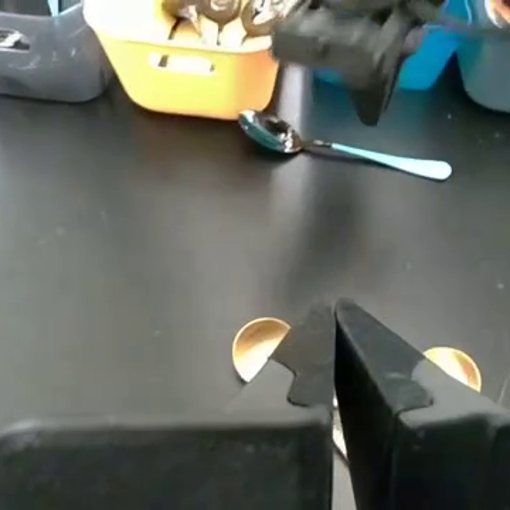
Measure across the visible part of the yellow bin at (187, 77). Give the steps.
Real size: about 12.5 cm
Edges: (103, 45), (275, 80)
Size in pixels = sqrt((275 - 103)^2 + (80 - 45)^2) = 176 px
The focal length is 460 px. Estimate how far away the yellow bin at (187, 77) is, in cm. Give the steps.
Depth = focal length * real size / size in pixels = 460 * 12.5 / 176 = 32.7 cm
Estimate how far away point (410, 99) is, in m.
0.411
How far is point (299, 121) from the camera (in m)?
0.389
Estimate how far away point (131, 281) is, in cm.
30.4
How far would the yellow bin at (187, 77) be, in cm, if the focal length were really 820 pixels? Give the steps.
Depth = focal length * real size / size in pixels = 820 * 12.5 / 176 = 58.2 cm
